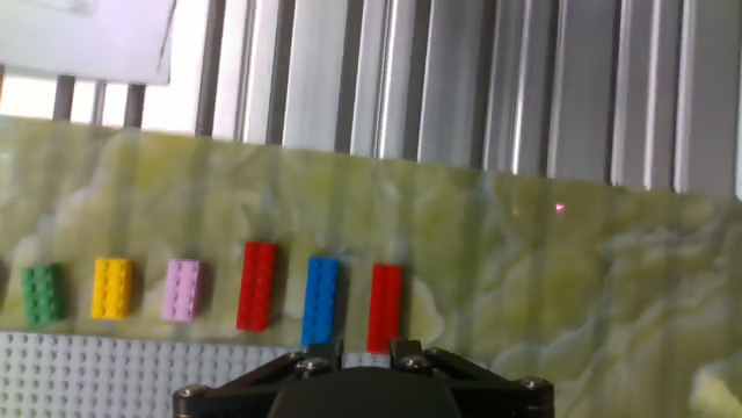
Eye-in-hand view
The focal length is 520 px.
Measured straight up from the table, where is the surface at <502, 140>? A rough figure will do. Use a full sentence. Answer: Relative to the table, the height of the surface at <502, 140> is 0 cm.
